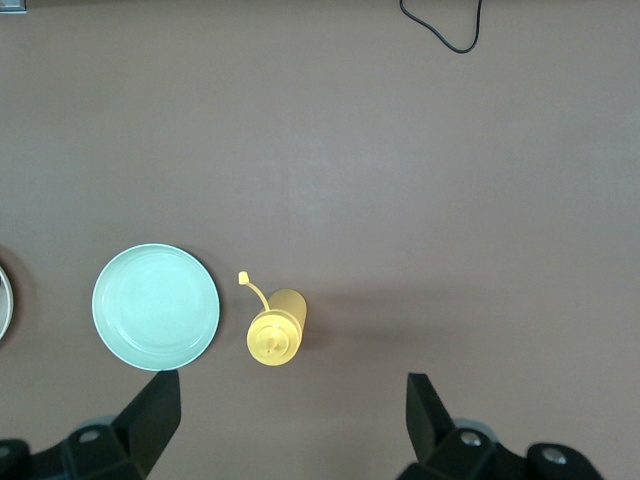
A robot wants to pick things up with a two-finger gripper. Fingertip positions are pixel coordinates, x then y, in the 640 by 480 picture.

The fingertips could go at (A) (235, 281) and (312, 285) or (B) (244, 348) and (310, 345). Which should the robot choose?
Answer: B

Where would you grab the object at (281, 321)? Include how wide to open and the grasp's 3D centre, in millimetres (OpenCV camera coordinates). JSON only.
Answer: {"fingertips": [[253, 307], [293, 361]], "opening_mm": 82, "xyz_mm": [-59, 113, 471]}

